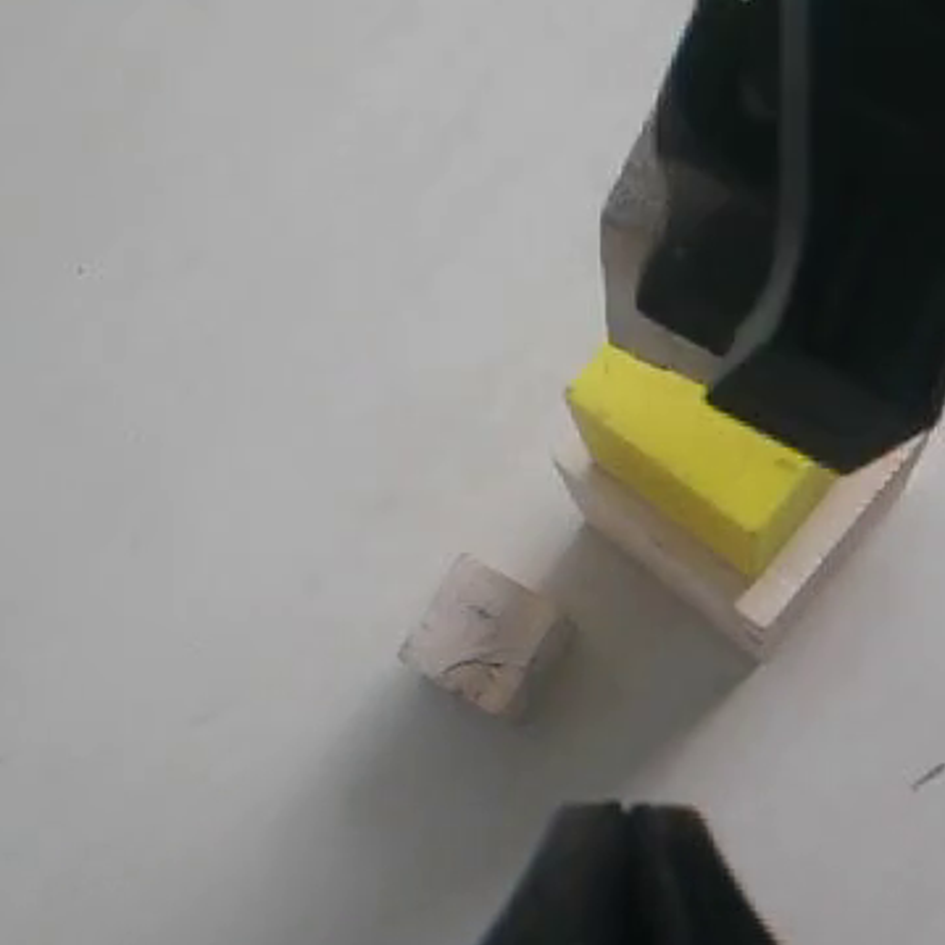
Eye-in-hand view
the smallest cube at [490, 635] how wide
42 millimeters
